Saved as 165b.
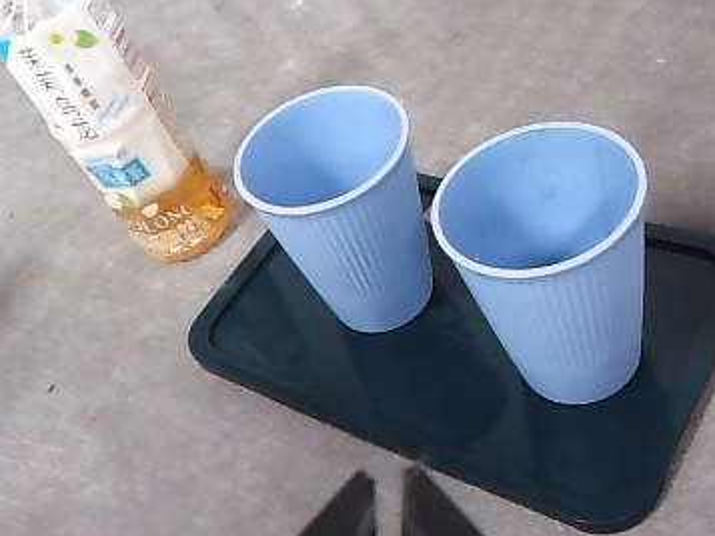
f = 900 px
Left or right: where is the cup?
right

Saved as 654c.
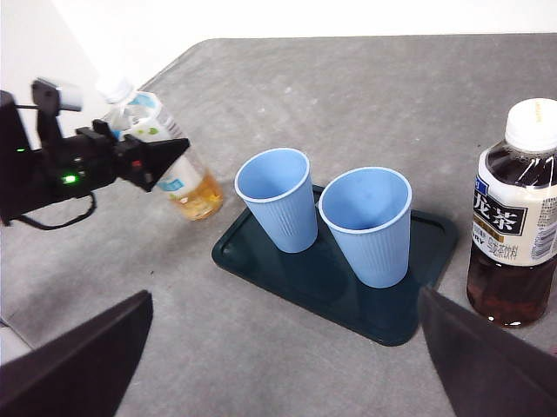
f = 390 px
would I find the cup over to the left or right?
right

